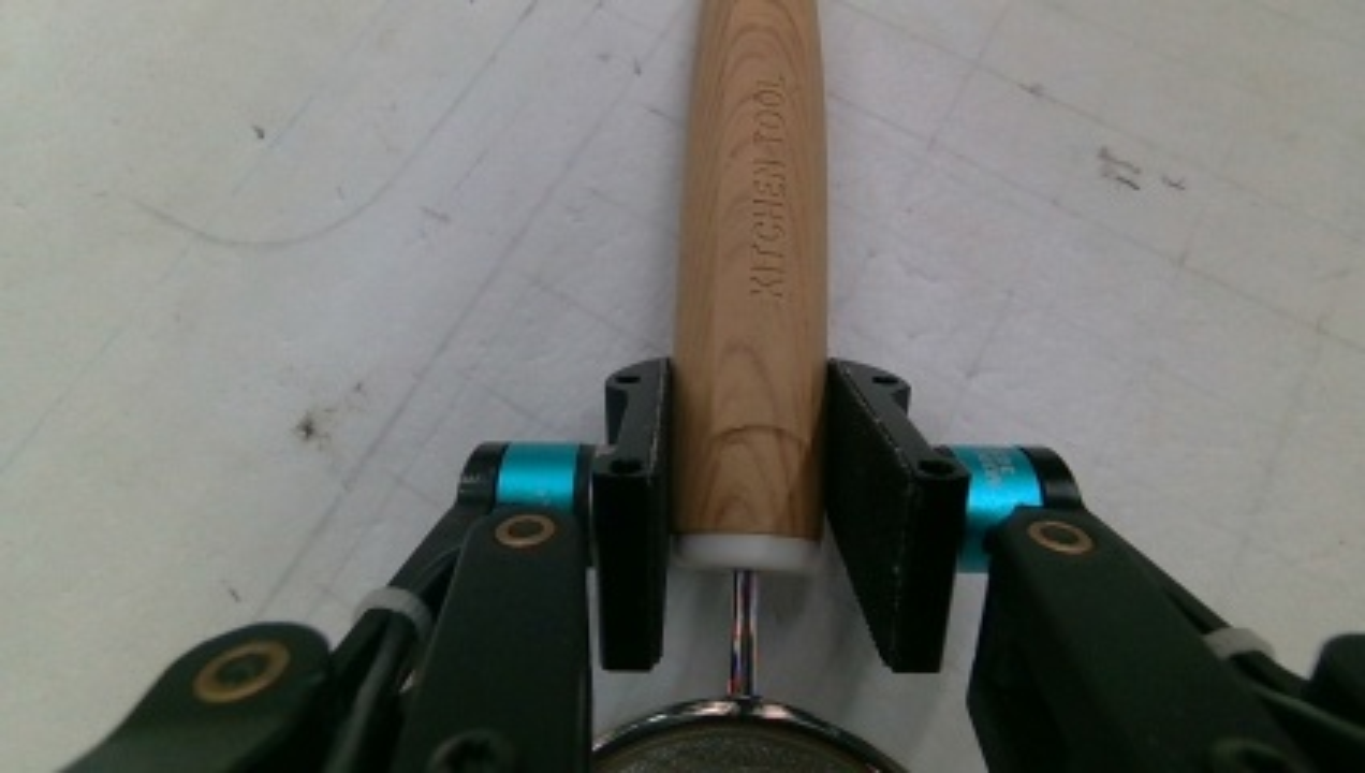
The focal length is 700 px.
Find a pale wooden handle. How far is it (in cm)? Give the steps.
Pixel: (751, 265)
Edge pixels: (680, 267), (825, 270)
Span in pixels = sqrt((825 - 680)**2 + (270 - 267)**2) = 145 px
Real span ~ 1.9 cm
Depth = focal length * real span / span in pixels = 700 * 1.9 / 145 = 9.2 cm
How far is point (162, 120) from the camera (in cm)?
13.1
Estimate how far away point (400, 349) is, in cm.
11.9
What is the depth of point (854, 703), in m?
0.105
